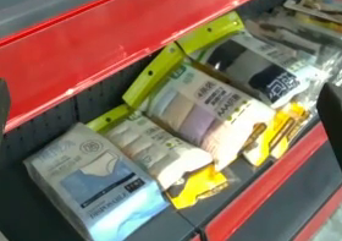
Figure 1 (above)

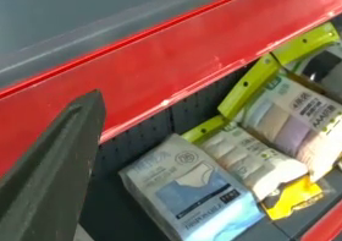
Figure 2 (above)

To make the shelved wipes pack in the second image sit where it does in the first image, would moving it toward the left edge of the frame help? yes
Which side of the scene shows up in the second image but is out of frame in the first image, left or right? left
